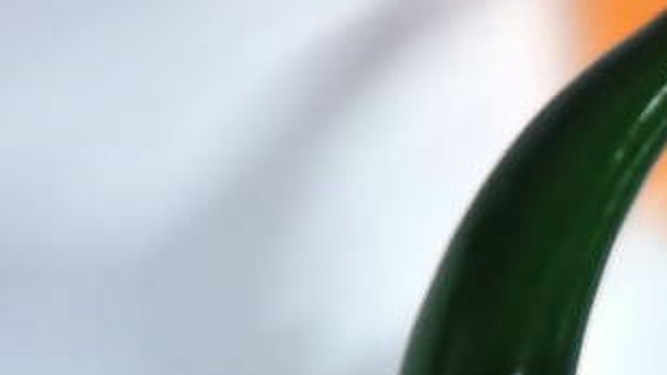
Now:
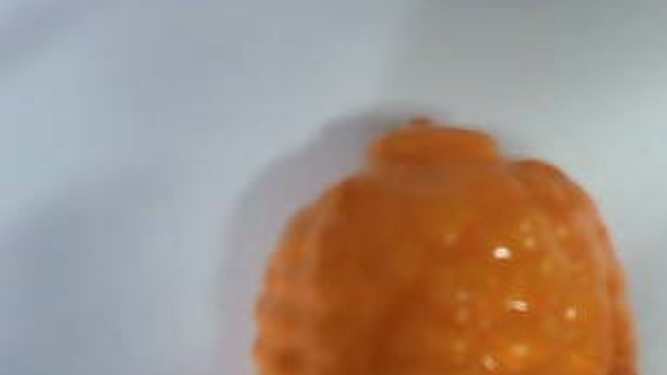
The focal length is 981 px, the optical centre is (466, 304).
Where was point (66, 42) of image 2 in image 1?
out of view
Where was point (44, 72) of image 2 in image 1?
out of view
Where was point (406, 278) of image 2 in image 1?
out of view
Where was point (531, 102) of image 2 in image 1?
out of view
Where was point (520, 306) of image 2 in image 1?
out of view
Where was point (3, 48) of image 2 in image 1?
out of view
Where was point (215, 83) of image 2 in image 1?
out of view
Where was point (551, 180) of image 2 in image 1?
out of view
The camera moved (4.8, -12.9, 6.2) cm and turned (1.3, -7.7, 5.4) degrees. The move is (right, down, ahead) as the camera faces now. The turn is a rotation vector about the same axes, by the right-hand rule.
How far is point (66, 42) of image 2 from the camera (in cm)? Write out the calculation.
In image 1: out of view, so can't triangulate
Estimated depth ~ 15.2 cm
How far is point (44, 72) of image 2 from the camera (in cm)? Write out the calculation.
In image 1: out of view, so can't triangulate
Estimated depth ~ 15.3 cm
